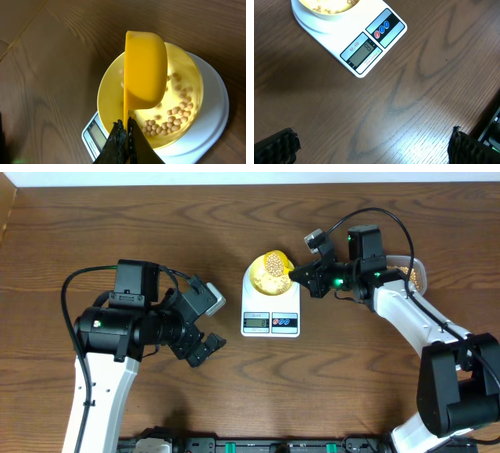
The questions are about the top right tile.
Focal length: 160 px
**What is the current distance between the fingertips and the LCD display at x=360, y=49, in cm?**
~24.2 cm

